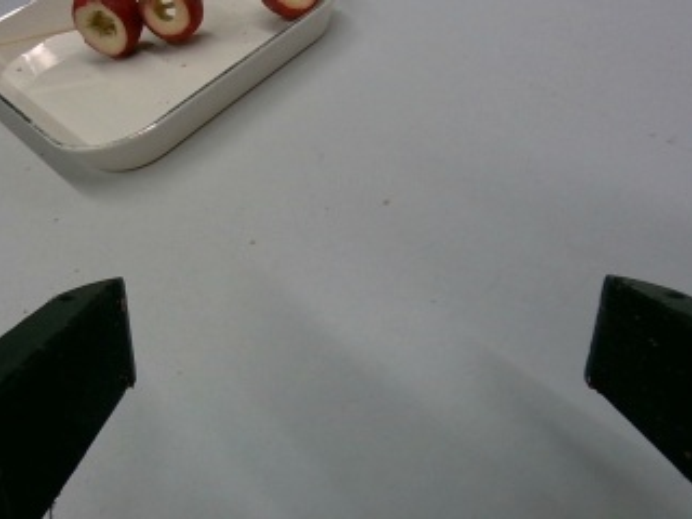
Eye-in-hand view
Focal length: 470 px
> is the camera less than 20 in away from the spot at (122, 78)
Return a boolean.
True
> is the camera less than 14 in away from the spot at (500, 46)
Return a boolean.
True
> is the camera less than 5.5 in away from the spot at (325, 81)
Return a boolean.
False
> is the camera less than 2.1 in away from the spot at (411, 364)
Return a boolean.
False
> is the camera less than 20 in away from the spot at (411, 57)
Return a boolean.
True
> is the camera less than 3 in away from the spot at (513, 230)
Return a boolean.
False
